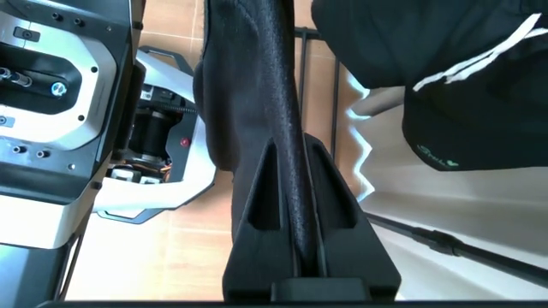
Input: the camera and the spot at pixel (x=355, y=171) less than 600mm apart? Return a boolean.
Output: false
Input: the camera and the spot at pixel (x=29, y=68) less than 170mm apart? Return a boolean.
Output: false
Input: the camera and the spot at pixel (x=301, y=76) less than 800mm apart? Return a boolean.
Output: false
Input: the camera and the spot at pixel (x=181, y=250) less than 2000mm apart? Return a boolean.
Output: true
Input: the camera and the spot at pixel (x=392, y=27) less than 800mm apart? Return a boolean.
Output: true
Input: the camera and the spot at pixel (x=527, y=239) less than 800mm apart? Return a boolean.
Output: true
